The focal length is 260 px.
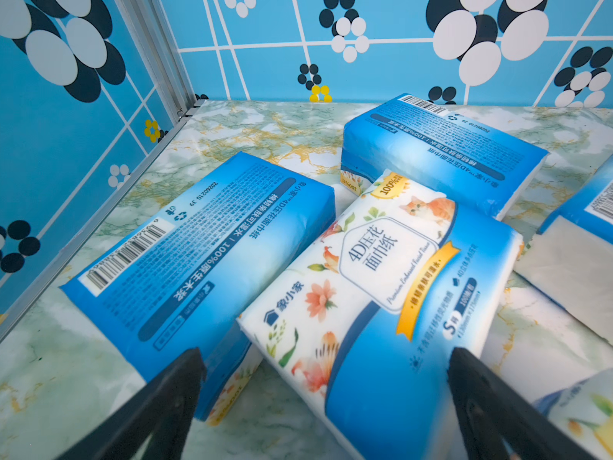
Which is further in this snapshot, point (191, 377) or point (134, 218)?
point (134, 218)

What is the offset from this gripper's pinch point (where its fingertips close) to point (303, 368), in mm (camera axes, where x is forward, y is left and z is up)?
(6, 6, -5)

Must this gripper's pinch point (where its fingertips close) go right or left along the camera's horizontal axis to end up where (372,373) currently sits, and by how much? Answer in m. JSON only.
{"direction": "right", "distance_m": 0.020}

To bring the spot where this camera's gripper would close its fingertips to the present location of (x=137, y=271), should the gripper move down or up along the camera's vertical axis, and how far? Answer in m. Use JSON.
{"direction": "up", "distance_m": 0.026}

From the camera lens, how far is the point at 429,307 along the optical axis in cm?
11.1

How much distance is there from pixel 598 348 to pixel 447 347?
5.71 inches

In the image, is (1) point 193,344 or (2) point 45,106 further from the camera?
(2) point 45,106

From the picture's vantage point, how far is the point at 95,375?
17.5 centimetres

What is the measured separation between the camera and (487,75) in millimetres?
364

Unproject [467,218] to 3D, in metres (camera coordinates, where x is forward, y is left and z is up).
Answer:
(0.140, -0.091, 0.006)

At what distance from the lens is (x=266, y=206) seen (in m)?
0.158

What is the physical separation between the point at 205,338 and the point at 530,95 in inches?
20.66

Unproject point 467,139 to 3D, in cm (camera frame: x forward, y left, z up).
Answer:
(18.7, -12.3, 6.5)

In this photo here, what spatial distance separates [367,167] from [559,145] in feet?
0.861

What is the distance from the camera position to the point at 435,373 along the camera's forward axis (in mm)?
97

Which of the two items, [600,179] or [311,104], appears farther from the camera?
[311,104]

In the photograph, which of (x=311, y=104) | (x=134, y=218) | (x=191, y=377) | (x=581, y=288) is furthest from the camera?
(x=311, y=104)

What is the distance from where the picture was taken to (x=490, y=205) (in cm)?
15.1

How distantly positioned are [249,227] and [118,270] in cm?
6.8

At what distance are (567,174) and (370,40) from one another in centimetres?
29.5

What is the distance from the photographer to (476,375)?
0.240 feet

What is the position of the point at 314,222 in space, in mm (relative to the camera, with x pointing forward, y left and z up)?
(159, -6, 5)

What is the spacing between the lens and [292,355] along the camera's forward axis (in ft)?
0.351

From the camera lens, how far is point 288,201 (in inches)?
6.30

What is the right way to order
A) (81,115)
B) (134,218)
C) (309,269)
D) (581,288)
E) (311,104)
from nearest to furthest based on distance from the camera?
(309,269) → (581,288) → (134,218) → (81,115) → (311,104)

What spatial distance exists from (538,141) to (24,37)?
55.7 centimetres

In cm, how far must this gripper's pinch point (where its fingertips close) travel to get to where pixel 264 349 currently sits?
2.7
